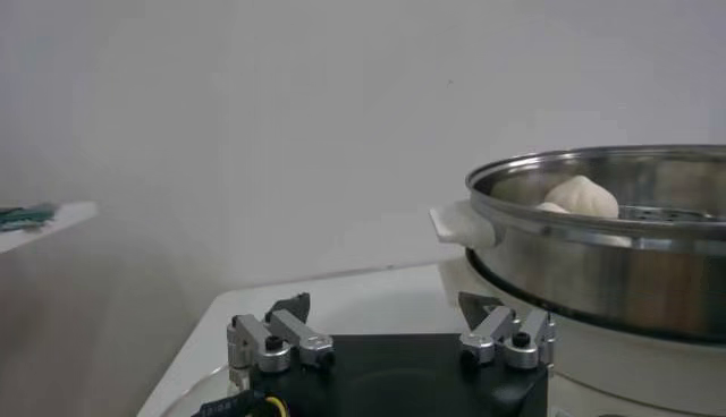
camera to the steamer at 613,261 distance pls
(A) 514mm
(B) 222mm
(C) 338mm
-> B
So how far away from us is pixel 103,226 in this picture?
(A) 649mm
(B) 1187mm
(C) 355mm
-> A
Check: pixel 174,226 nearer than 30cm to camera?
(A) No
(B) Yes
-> A
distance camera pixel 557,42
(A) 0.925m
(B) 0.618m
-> B
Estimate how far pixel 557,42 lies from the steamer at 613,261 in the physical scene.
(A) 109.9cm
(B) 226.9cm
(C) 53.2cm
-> C
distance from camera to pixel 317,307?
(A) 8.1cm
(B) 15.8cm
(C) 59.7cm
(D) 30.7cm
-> C
